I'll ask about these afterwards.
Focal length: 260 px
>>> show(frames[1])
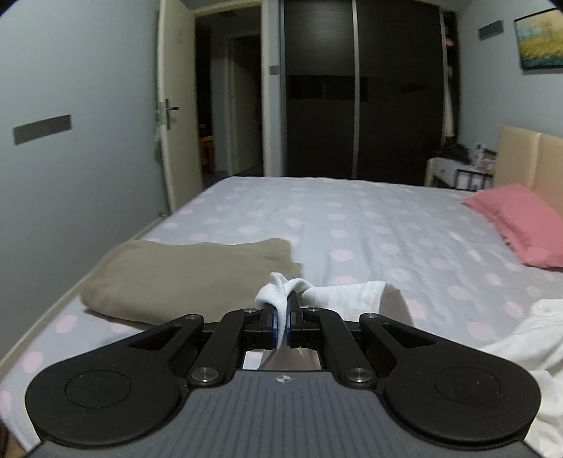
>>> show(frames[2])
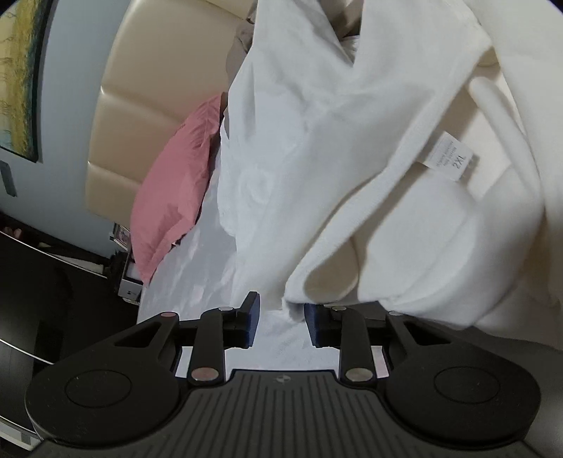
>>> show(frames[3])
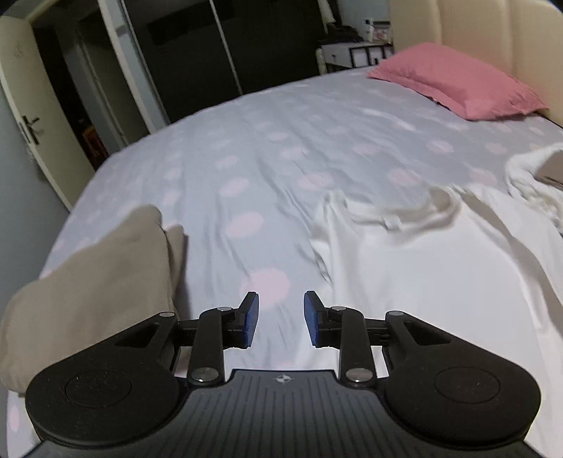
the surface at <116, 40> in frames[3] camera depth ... 4.2 feet
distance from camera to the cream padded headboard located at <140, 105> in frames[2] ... 2.7 feet
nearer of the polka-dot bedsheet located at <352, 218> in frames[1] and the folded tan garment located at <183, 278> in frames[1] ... The folded tan garment
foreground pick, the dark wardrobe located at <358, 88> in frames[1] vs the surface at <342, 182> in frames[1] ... The surface at <342, 182> in frames[1]
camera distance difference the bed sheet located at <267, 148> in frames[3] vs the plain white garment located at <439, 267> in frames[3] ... 1.2 feet
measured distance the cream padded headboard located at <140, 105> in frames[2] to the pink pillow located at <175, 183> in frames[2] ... 1.5 feet
